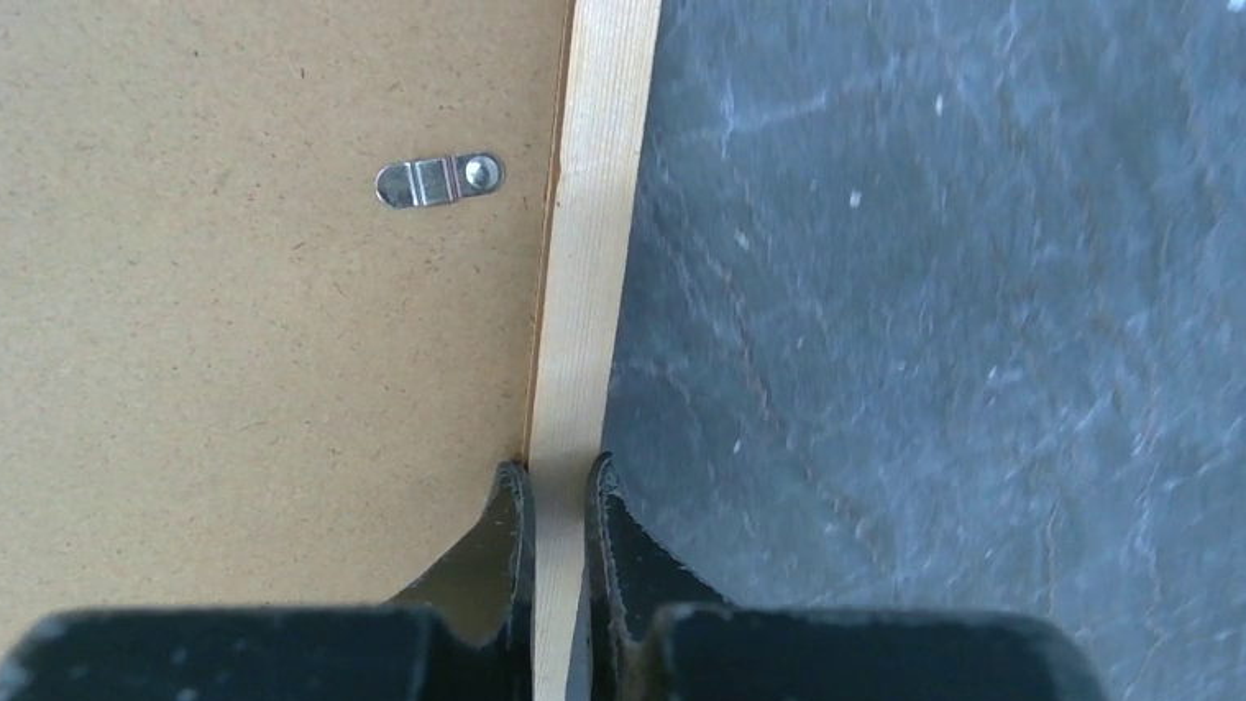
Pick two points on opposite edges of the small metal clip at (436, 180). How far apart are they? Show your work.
True size ~ 2.4 cm
Endpoints: (376, 188), (503, 172)
Size in the image = sqrt((503 - 376)**2 + (188 - 172)**2) = 128 px
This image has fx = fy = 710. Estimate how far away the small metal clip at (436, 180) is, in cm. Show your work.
Distance = focal length * true size / size in the image = 710 * 2.4 / 128 = 13.3 cm
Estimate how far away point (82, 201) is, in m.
0.122
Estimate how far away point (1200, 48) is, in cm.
16.0
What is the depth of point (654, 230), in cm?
15.0
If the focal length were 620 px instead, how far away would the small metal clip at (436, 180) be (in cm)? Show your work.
Distance = focal length * true size / size in the image = 620 * 2.4 / 128 = 11.6 cm
